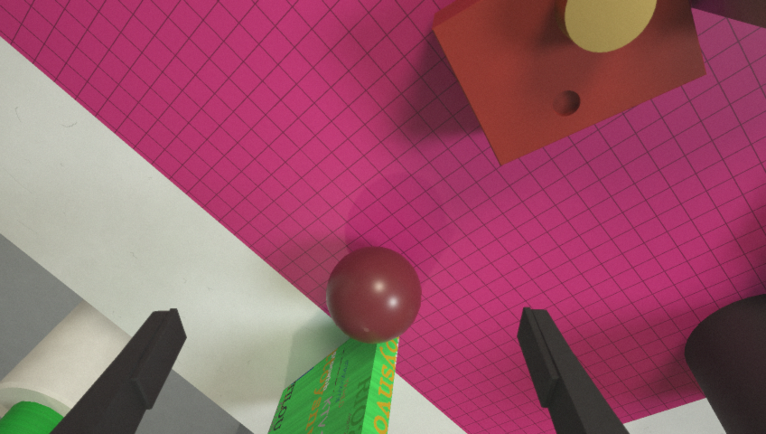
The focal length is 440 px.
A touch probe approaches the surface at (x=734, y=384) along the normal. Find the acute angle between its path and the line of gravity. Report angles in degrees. 90
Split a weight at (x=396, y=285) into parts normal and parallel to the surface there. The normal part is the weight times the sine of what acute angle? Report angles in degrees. 27
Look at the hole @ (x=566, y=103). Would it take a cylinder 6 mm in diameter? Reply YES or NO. YES
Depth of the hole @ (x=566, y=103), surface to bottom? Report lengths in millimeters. 3
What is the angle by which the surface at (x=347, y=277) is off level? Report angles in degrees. 65
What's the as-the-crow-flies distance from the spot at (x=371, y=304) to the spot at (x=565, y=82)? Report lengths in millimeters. 129
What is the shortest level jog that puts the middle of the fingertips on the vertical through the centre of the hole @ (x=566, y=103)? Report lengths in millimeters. 88
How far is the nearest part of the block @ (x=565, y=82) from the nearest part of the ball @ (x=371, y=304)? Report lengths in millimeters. 76
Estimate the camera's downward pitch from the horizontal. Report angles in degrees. 57
